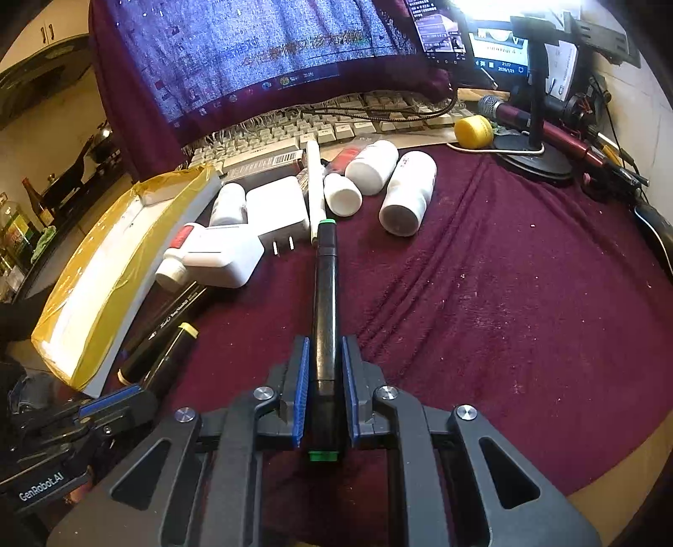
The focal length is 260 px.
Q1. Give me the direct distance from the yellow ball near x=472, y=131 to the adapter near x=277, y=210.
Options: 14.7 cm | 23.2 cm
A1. 23.2 cm

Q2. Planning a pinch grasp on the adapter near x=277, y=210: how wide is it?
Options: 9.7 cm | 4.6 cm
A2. 4.6 cm

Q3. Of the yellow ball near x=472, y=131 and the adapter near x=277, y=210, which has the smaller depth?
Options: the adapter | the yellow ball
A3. the adapter

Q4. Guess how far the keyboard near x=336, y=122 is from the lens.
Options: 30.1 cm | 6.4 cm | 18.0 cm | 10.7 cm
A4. 30.1 cm

